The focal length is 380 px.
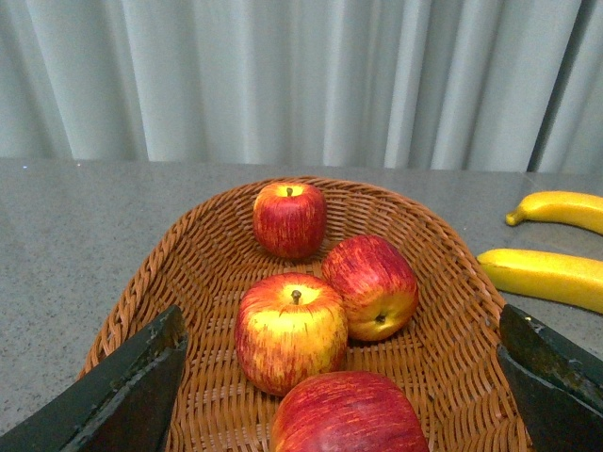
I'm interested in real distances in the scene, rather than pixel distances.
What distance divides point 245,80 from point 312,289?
0.44 meters

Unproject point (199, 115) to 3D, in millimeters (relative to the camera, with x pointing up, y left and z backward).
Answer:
(194, 170, -627)

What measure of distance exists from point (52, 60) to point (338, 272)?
571mm

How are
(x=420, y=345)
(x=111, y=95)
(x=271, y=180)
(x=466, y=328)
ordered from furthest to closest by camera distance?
(x=111, y=95) → (x=271, y=180) → (x=420, y=345) → (x=466, y=328)

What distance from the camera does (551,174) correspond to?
0.62m

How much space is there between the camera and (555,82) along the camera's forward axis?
1.819ft

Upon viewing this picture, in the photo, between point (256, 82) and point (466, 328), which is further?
point (256, 82)

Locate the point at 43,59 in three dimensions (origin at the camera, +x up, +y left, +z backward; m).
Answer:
(0.266, 0.399, -0.578)

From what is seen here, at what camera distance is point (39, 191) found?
532mm

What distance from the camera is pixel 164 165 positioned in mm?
629

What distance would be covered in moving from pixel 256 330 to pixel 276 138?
0.47 m

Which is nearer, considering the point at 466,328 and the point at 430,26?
the point at 466,328

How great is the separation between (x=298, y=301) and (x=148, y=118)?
49.6 cm

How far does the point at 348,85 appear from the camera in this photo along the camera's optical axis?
1.885ft

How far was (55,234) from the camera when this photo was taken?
42.9cm

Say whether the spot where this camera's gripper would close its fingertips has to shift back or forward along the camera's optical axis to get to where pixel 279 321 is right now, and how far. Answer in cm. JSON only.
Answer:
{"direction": "forward", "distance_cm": 10.6}

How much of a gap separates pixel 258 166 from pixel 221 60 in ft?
0.56

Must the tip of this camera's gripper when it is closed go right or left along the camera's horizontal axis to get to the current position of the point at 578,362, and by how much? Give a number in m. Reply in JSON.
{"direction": "right", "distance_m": 0.048}

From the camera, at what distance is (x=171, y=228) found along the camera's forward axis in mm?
314

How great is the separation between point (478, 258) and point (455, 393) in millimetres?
164

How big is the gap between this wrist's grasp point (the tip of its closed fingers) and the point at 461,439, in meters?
0.16

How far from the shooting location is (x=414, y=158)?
2.126 ft

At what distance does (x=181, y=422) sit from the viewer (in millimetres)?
218

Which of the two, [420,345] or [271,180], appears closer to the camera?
[420,345]

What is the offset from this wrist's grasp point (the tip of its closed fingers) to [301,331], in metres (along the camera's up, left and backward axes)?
(-0.034, 0.009, -0.105)

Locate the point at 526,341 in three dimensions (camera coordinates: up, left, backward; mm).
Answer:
(-25, -51, -85)

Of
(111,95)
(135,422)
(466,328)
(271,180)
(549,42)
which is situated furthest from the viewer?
(111,95)
